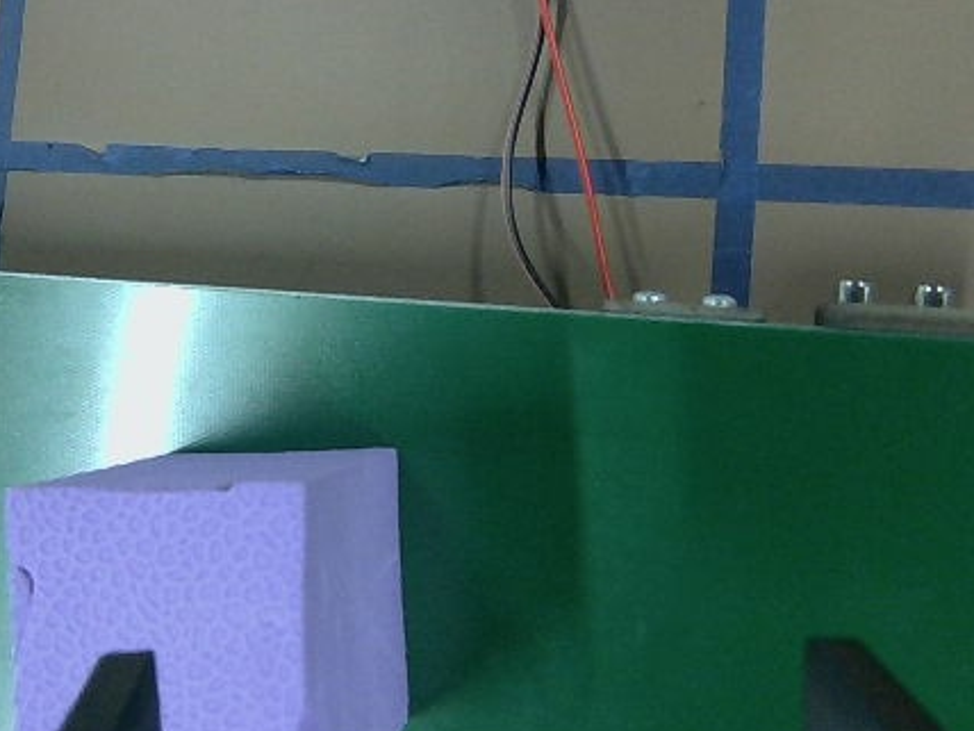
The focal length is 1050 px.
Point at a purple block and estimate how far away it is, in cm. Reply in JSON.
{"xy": [210, 631], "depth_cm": 18.4}
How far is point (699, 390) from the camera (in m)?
0.215
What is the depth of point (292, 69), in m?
0.323
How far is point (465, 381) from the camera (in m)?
0.229
